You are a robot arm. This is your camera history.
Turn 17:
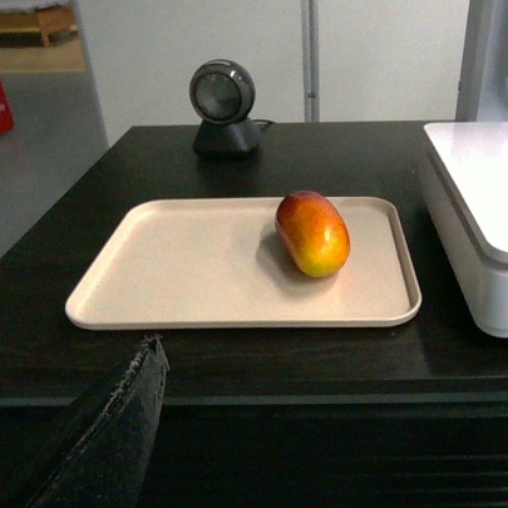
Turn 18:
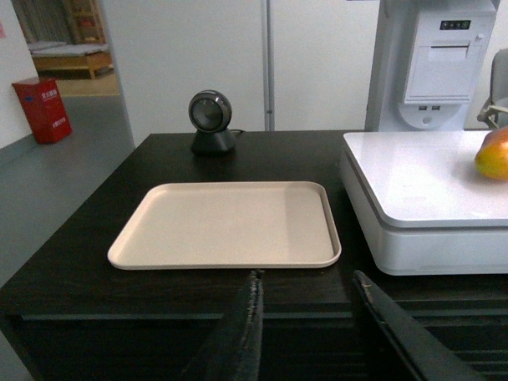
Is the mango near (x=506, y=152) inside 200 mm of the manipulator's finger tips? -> no
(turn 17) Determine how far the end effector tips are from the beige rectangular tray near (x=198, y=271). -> 409 mm.
